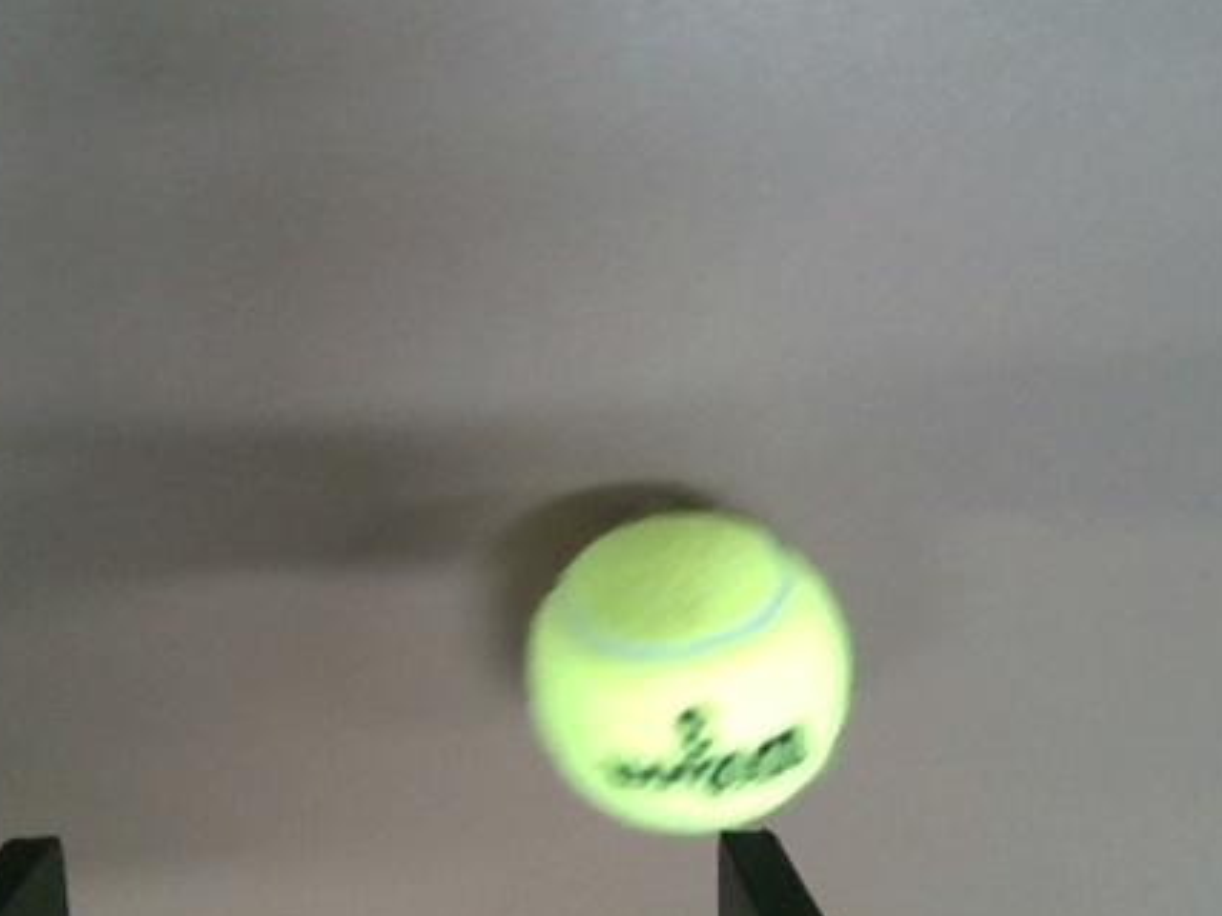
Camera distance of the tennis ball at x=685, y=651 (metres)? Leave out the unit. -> 0.211
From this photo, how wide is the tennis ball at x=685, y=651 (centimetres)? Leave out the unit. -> 6.5
